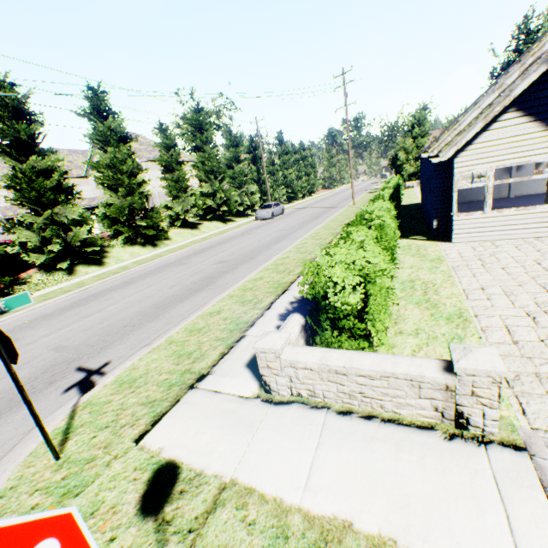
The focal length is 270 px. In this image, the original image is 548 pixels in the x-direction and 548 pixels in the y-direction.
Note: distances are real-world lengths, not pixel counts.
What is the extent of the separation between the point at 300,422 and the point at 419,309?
3994 millimetres

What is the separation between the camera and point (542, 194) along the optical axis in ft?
54.4

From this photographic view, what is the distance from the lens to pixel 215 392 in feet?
14.7

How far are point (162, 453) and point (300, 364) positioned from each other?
213 centimetres

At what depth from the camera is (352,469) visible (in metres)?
2.94

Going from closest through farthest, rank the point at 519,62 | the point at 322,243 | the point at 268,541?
the point at 268,541, the point at 519,62, the point at 322,243

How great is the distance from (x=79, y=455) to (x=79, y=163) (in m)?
42.8

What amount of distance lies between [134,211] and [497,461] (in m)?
23.3

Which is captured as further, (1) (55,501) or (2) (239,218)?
(2) (239,218)

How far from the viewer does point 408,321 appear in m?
5.73

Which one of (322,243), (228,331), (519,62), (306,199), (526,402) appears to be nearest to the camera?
(526,402)

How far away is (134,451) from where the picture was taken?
365cm

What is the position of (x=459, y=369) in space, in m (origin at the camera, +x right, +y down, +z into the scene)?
(1.98, 1.02, 2.92)

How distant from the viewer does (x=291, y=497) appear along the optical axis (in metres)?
2.78

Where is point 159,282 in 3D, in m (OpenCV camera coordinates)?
(-5.08, 0.40, 12.17)

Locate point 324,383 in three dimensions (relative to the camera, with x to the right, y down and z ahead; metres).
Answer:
(0.70, 1.52, 3.81)

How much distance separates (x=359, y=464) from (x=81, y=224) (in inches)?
774

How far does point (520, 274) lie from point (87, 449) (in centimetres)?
966

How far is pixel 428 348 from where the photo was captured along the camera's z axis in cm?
480

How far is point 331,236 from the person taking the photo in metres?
14.9

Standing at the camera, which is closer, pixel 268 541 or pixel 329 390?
pixel 268 541

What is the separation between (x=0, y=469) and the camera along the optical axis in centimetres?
385
